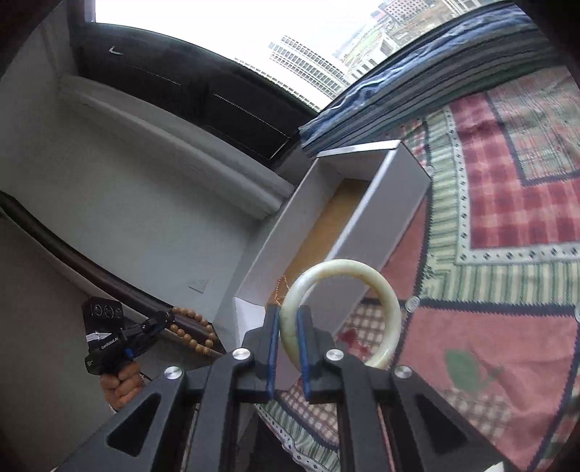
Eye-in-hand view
[request] Determine whether point column 402, row 358 or the box near column 392, row 203 is closer to the camera. Answer in a sentence.
[reply] Point column 402, row 358 and the box near column 392, row 203 differ in depth, and the closer of them is point column 402, row 358.
[request] Give me the depth of point column 345, row 231. Give it in centimeters. A rough figure will do. Answer in a sentence.
[reply] Point column 345, row 231 appears at a camera distance of 31 cm.
[request] Compute the depth of point column 240, row 298 in camera coordinates. Give it in centimeters. A rough figure will do. Answer in a sentence.
[reply] The distance from the camera to point column 240, row 298 is 63 cm.
[request] In this picture, how far from the camera is point column 471, row 184? Give it in centimeters. A rough figure will do. Answer in a sentence.
[reply] In this image, the depth of point column 471, row 184 is roughly 24 cm.
[request] Straight-line distance, point column 471, row 184 to the box near column 392, row 203? Give it in centimeters. A rough figure will do. Answer in a sentence.
[reply] A string stretched from point column 471, row 184 to the box near column 392, row 203 would measure 14 cm.
[request] Does point column 188, row 269 appear closer to the camera than point column 363, row 322 in this picture? (Y/N)
[reply] N
[request] At what distance from the camera does point column 171, row 249 appear? Give it in centimeters. A rough figure will do. Answer in a sentence.
[reply] From the look of it, point column 171, row 249 is 108 cm from the camera.
